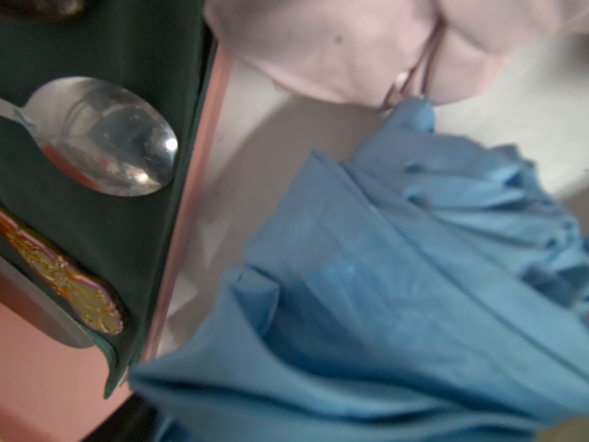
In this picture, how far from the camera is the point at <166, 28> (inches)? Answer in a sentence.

From the lens, the point at <166, 28> is about 3.1 inches away.

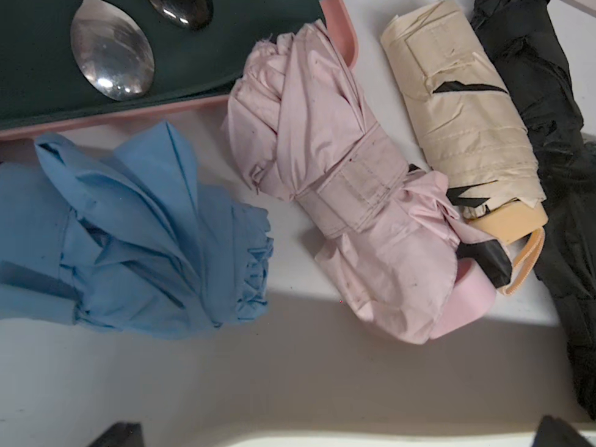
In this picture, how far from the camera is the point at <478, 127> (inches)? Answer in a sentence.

From the lens, the point at <478, 127> is about 10.3 inches away.

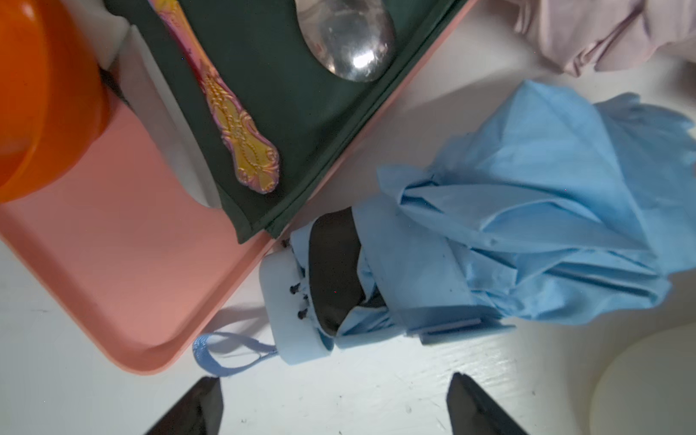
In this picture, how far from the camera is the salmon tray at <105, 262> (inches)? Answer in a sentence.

From the lens, the salmon tray at <105, 262> is about 7.0 inches away.

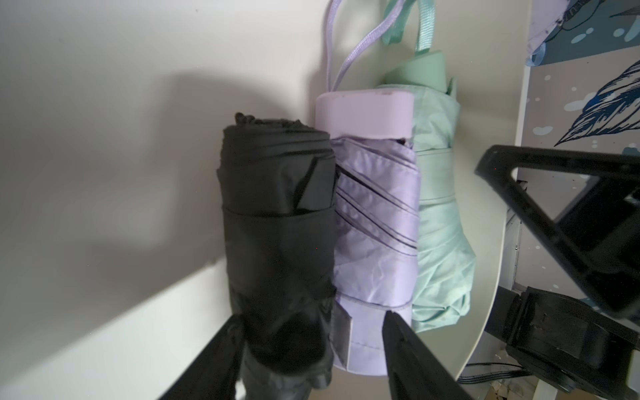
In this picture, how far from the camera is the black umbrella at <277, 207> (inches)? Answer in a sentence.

From the lens, the black umbrella at <277, 207> is about 3.1 inches away.

